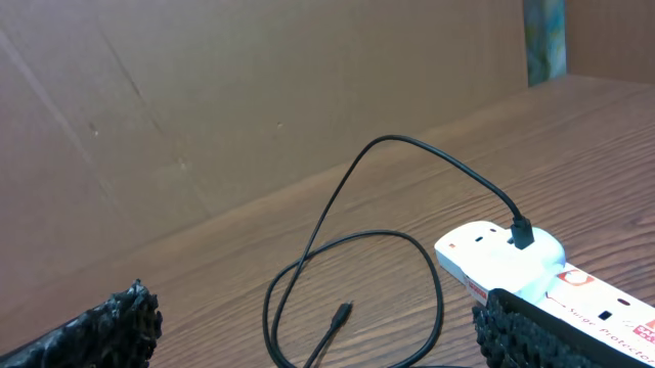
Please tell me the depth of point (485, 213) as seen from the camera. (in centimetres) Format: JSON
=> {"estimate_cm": 38.4}
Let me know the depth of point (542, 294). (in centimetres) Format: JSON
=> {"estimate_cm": 24.0}
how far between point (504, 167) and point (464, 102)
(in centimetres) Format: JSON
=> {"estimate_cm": 22.7}
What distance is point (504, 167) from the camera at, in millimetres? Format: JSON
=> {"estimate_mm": 452}
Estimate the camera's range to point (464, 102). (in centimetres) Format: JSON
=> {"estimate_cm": 63.4}
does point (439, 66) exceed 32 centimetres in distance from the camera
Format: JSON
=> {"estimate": true}
